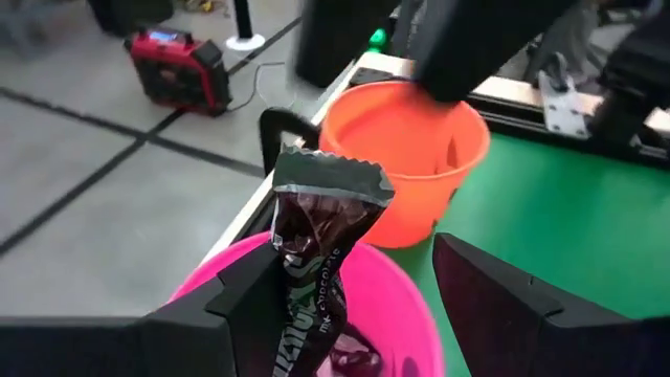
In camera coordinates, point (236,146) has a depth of 70.6 in.
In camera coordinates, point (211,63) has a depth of 68.1 in.
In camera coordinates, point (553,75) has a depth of 22.2 in.
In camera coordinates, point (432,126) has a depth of 14.3 in.
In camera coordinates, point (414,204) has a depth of 10.9 in.
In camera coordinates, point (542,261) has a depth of 13.4 in.
